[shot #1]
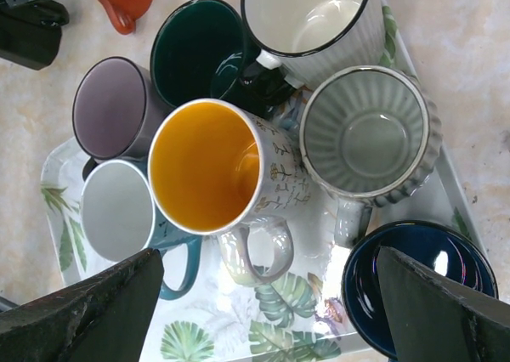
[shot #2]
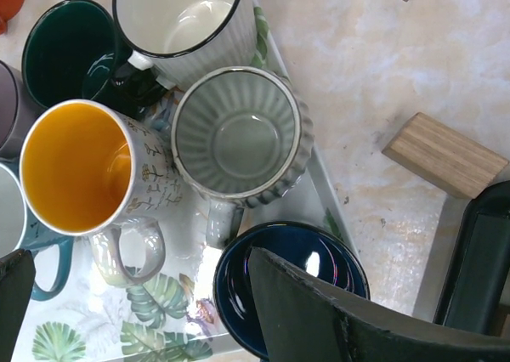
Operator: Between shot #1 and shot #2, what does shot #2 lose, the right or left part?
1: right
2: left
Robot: 2
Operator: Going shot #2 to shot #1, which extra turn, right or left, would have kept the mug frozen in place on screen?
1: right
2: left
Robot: 1
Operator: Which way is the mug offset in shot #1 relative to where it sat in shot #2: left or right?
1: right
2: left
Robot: 1
